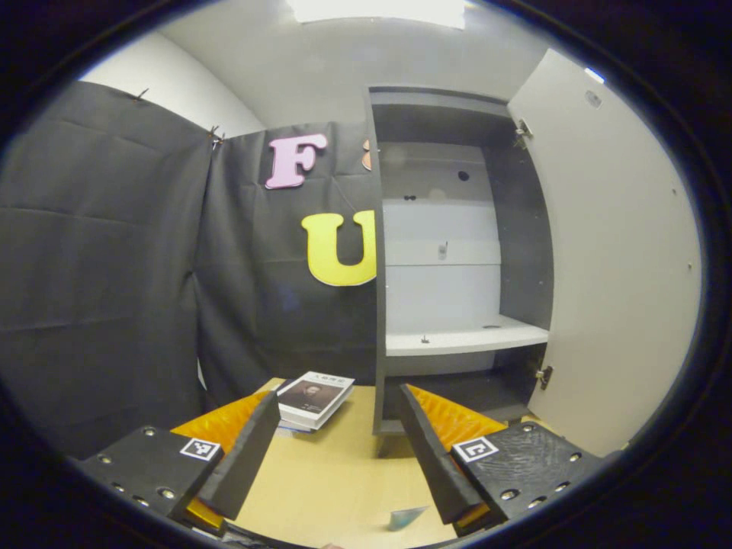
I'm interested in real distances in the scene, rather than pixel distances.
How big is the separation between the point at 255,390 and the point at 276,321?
0.43m

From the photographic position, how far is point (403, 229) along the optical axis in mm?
720

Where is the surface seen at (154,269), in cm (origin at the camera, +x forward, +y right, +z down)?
(69.6, -83.4, -2.5)

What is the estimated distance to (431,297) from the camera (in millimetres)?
709

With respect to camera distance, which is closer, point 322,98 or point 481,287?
point 481,287

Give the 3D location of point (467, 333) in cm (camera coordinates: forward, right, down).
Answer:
(49.9, 23.2, 14.8)

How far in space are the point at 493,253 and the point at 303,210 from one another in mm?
784

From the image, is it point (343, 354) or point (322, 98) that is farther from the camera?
point (322, 98)

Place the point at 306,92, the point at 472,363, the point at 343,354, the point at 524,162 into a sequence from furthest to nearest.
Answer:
1. the point at 306,92
2. the point at 343,354
3. the point at 472,363
4. the point at 524,162

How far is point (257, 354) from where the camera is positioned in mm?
983

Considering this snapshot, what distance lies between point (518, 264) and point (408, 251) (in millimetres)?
331

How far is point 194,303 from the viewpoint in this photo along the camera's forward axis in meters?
0.91

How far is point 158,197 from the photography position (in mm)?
708

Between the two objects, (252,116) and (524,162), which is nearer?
(524,162)

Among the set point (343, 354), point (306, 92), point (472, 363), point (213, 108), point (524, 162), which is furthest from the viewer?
point (306, 92)

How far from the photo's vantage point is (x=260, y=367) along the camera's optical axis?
3.261ft

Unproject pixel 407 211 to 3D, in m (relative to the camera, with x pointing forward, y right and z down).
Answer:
(0.722, 0.132, -0.219)

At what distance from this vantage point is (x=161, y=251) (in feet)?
2.42

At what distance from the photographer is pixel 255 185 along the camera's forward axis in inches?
40.00

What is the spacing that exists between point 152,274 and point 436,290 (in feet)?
3.44

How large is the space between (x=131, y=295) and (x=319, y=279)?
0.77 m

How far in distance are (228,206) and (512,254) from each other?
1.19 metres

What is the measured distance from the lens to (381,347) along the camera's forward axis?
0.42 meters
